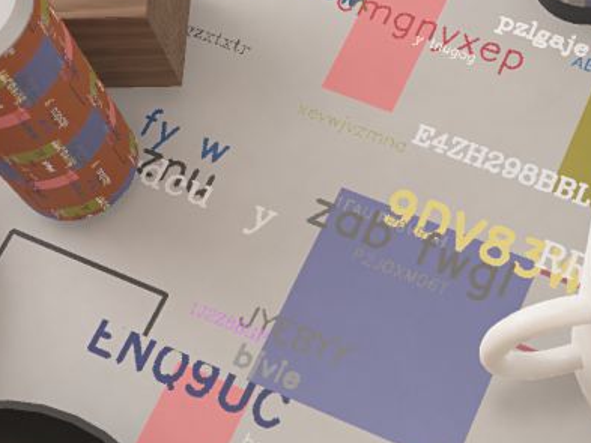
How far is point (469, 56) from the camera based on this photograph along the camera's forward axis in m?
0.524

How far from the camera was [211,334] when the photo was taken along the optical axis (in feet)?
1.627

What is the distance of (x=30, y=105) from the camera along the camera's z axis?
0.434 meters

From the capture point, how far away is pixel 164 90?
54.1cm

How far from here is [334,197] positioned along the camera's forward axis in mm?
509

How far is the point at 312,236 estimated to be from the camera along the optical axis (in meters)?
0.505

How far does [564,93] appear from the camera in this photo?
51.1 cm
